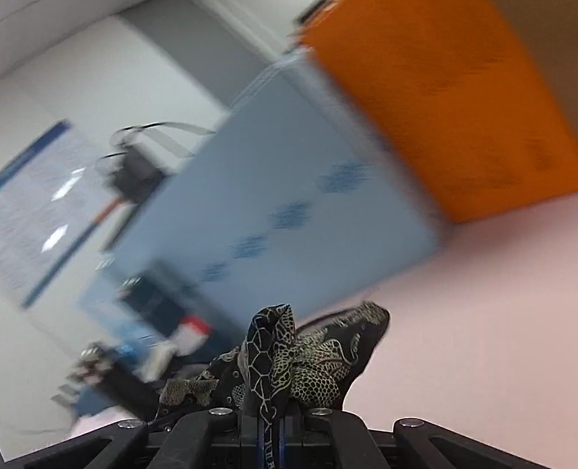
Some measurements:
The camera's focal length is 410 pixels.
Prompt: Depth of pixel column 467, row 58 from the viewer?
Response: ~315 millimeters

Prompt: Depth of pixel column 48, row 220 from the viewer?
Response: ~2162 millimeters

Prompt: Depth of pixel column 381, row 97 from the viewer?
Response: ~398 millimeters

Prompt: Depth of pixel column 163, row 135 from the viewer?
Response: ~2755 millimeters

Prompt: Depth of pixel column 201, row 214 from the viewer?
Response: ~525 millimeters

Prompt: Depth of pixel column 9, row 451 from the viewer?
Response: ~1587 millimeters

